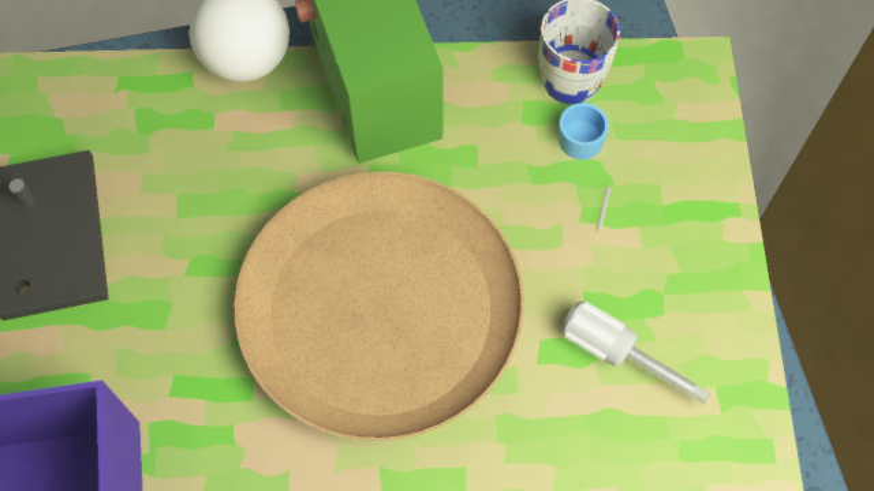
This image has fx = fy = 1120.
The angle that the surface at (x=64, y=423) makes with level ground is 90°.
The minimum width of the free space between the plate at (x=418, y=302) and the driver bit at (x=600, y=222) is 6 cm.
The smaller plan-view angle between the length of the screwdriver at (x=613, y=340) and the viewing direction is 56°.
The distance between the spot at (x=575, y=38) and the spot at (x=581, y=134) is 7 cm.
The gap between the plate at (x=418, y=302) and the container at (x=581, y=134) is 8 cm.
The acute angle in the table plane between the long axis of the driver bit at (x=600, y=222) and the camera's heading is 16°.
